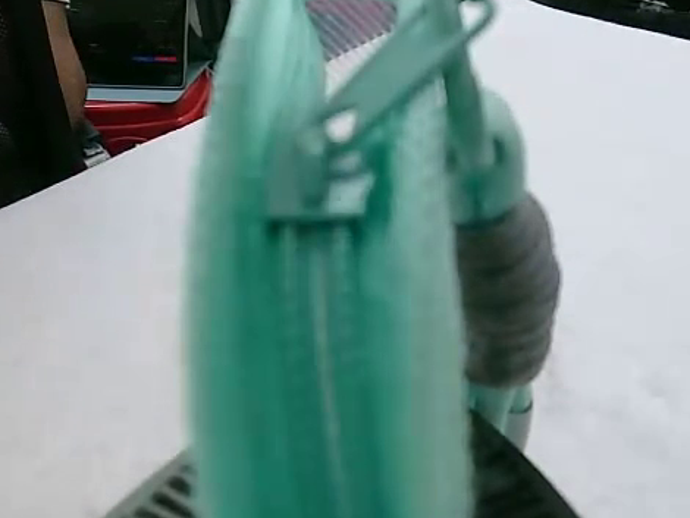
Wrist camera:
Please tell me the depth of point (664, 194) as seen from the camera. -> Around 39.0 cm.
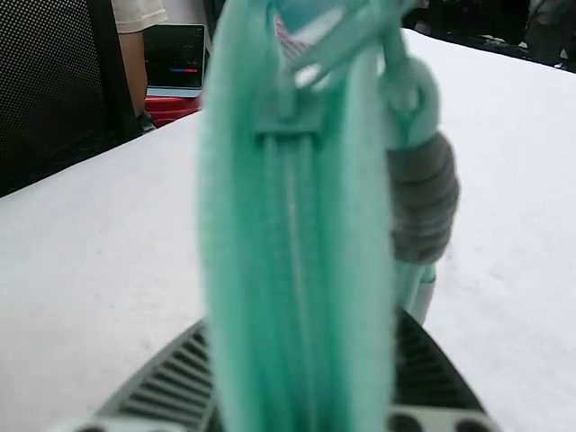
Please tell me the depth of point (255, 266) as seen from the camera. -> Around 12.2 cm.
